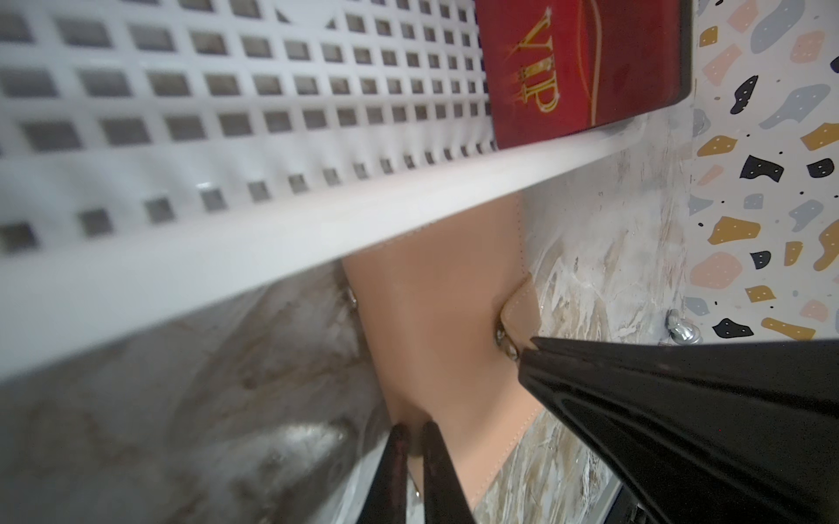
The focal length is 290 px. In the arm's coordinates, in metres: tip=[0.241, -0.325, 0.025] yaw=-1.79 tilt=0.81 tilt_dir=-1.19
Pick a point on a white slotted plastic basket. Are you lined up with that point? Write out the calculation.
White slotted plastic basket: pixel (225, 140)
Going straight down, the gripper lands at: (394, 424)
Offset right in the image: about -0.049 m
Offset up in the image: about 0.079 m
Image right, in the arm's axes = (cos(yaw), sin(yaw)) = (cos(-1.79), sin(-1.79)) = (-0.217, -0.976)
Image up, in the arm's axes = (-sin(yaw), cos(yaw)) = (0.976, -0.217)
Move = offset right * image right + offset up * image up = -0.049 * (-0.217, -0.976) + 0.079 * (0.976, -0.217) = (0.088, 0.031) m
New position = tip + move = (0.241, -0.325) + (0.088, 0.031) = (0.329, -0.294) m
Length of the move = sqrt(0.088^2 + 0.031^2) = 0.093 m
Lined up (within 0.02 m)? 0.093 >= 0.02, so no
